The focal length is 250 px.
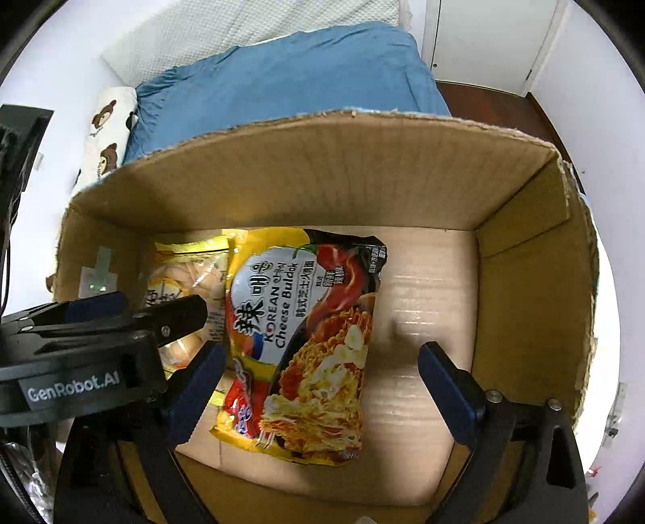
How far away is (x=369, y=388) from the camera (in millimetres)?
146

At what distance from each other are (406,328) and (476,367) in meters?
0.055

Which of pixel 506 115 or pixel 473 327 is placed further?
pixel 506 115

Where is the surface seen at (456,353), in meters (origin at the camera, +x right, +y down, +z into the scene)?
(0.086, 0.052, 0.139)

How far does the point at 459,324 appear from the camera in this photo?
0.460ft

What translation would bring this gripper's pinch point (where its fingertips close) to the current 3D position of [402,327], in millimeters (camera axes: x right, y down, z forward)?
(49, -2, 21)

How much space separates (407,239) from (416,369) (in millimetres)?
85

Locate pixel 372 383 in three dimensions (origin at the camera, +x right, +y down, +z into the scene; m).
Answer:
(0.032, 0.071, 0.146)

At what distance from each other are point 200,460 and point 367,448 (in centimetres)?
15.6

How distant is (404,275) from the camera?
0.154m

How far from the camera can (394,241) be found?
15.8 cm

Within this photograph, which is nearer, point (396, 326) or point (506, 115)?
point (396, 326)

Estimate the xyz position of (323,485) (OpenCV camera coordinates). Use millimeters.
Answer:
(0, 169, 144)

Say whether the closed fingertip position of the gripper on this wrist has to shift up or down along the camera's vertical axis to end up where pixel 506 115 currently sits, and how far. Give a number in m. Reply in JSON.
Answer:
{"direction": "up", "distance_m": 1.013}

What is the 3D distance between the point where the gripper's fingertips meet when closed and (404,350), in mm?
55

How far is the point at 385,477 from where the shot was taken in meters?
0.136

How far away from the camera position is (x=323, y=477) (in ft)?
0.474

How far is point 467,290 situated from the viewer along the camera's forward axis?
5.54 inches

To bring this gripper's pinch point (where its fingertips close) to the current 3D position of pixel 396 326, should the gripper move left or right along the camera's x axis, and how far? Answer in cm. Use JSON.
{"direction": "right", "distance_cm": 4.5}

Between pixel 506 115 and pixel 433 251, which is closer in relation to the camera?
pixel 433 251

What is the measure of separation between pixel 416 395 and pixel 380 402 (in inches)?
0.94

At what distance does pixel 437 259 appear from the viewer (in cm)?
14.8

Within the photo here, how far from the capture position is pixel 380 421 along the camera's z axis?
0.464 ft
